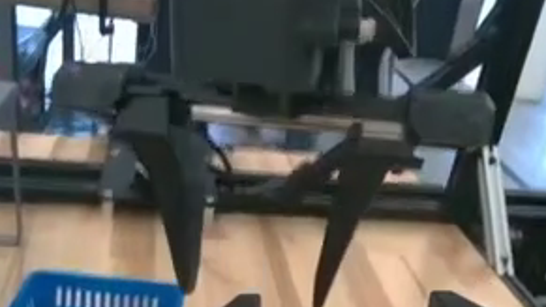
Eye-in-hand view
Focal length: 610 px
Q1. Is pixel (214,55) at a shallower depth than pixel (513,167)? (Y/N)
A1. Y

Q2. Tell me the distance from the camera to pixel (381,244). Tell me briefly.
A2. 67.1 centimetres from the camera.

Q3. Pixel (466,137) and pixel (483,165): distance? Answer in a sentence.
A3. It comes to 49.7 centimetres.

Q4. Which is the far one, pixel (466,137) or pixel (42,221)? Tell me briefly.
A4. Pixel (42,221).

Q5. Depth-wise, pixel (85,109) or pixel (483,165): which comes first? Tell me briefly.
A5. Pixel (85,109).

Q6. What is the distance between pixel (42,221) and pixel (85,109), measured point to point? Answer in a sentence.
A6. They're about 40.4 centimetres apart.

